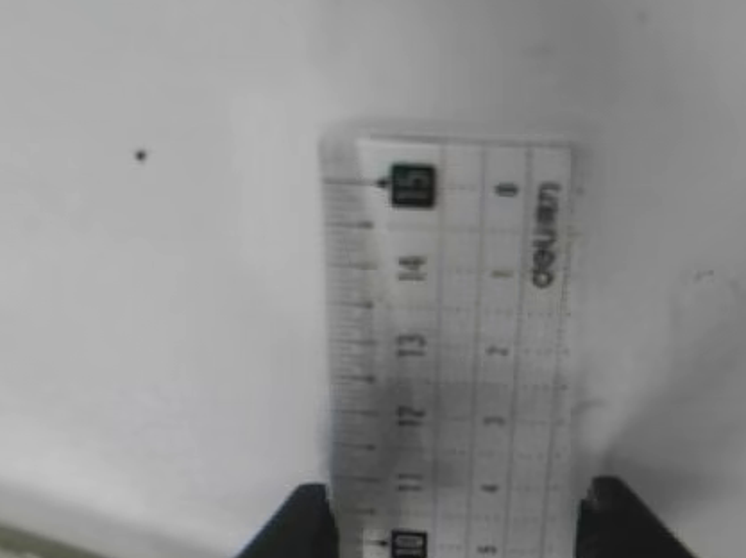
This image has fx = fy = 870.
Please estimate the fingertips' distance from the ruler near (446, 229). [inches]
1.7 inches.

